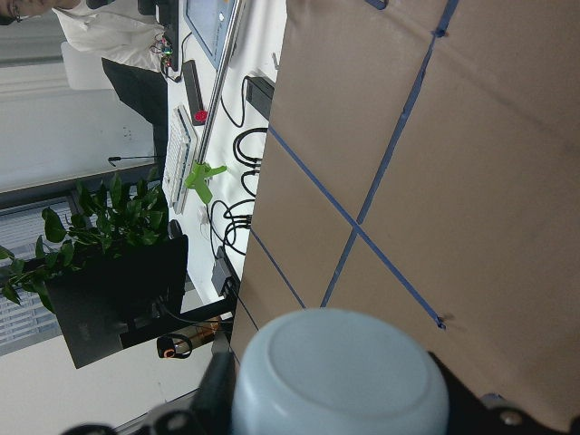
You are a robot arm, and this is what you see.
depth reading for the spot at (163, 32):
118.8 cm
farther object (the spot at (165, 302) | the spot at (265, 130)):
the spot at (165, 302)
closest to lens, the spot at (487, 80) or the spot at (124, 388):
the spot at (487, 80)
the spot at (391, 234) observed depth:
49.9 cm
straight-line distance the spot at (265, 130) to the spot at (391, 234):
35.3 cm
measured depth of the spot at (199, 181):
100.6 cm
